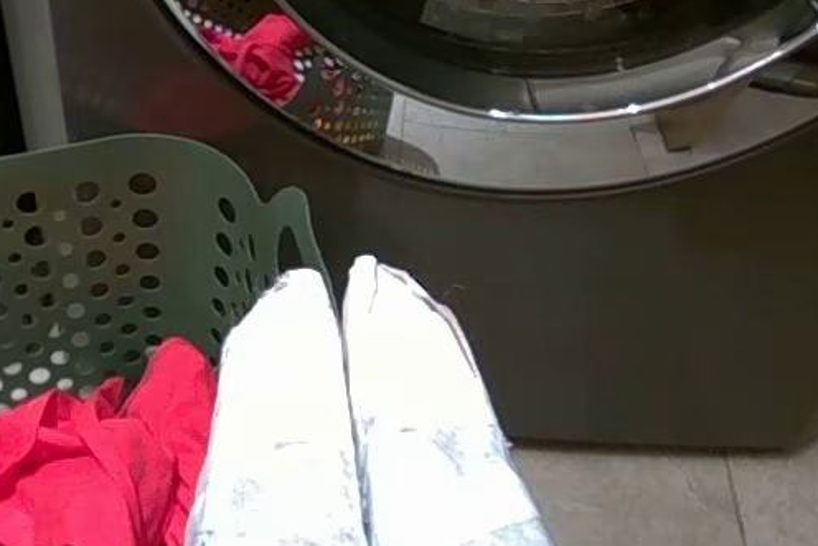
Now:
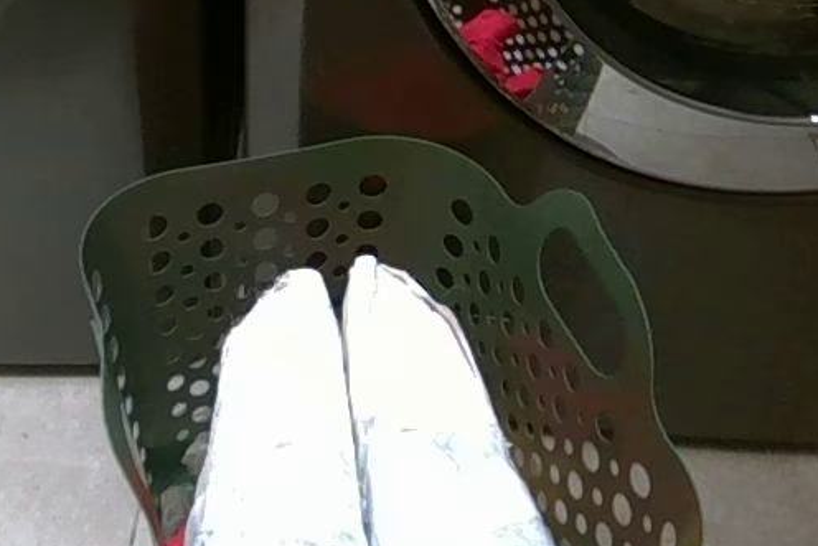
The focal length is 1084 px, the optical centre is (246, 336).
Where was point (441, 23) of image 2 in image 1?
[179, 20]
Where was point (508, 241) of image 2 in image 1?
[260, 239]
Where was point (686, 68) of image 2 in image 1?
[429, 66]
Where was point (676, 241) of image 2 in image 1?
[452, 240]
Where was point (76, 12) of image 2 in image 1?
out of view
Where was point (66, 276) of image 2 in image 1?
out of view
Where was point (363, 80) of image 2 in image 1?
[122, 78]
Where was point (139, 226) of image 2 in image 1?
out of view
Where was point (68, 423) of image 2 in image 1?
out of view
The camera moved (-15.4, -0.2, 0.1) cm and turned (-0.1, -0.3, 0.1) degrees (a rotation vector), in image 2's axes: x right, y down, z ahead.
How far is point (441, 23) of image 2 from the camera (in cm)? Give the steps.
Same point in image 1: (179, 20)
Lens distortion: small
Corrected for the turn = (179, 20) rotated by (0.1, 0.3, -0.1) degrees = (184, 18)
Parallax in x = 184 - 441 = -257 px
Pixels from centre = 184 - 246 = -62 px
Depth = (focal length * move right - pixels from centre * move ahead) / parallax = (1084 * (-15.4) - (-62) * 0.1) / (-257) = (-16693.6 - (-6.2)) / (-257) = -16687.4 / (-257) = 64.9 cm
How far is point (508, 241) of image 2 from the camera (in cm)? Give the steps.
Same point in image 1: (260, 239)
Lens distortion: small
Corrected for the turn = (260, 239) rotated by (0.1, 0.3, -0.1) degrees = (266, 237)
Parallax in x = 266 - 508 = -242 px
Pixels from centre = 266 - 246 = 20 px
Depth = (focal length * move right - pixels from centre * move ahead) / parallax = (1084 * (-15.4) - 20 * 0.1) / (-242) = (-16693.6 - 2) / (-242) = -16695.6 / (-242) = 69.0 cm
